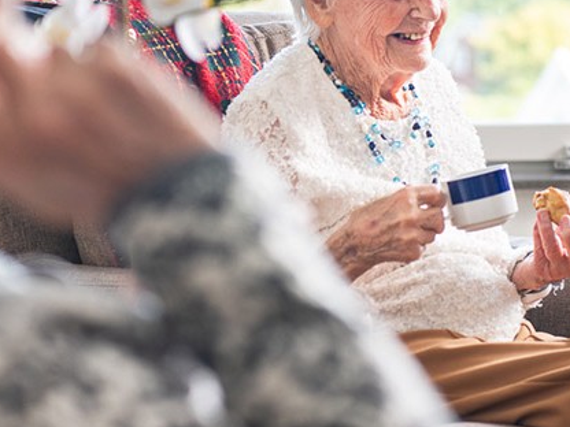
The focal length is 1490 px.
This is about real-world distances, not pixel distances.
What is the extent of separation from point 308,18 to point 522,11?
1564 millimetres

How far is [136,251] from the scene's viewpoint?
2.27 feet

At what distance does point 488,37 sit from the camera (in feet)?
13.3

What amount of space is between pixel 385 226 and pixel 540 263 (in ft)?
1.32

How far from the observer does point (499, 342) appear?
2318 mm

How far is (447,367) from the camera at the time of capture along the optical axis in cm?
226

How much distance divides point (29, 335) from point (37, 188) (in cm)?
11

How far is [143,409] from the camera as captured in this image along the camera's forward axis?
0.63 metres

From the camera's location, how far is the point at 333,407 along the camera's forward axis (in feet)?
2.16

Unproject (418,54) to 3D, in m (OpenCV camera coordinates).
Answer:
(0.23, -0.27, 2.55)

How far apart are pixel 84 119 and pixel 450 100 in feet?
6.79

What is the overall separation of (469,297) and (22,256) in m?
0.77

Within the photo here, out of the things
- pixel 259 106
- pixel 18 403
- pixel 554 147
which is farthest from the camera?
pixel 554 147

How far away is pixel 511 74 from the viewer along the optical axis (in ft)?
13.3

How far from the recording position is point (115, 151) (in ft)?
2.31

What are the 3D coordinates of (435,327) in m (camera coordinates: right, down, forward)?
(0.24, 0.18, 2.40)

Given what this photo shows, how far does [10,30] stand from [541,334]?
1951 millimetres

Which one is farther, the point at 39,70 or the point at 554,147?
the point at 554,147

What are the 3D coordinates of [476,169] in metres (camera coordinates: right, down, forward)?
(0.34, -0.08, 2.69)

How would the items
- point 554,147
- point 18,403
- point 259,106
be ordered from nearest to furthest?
point 18,403 → point 259,106 → point 554,147

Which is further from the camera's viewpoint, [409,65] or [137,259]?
[409,65]

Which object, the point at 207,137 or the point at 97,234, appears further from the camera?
the point at 97,234

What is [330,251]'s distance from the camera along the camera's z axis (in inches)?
86.1
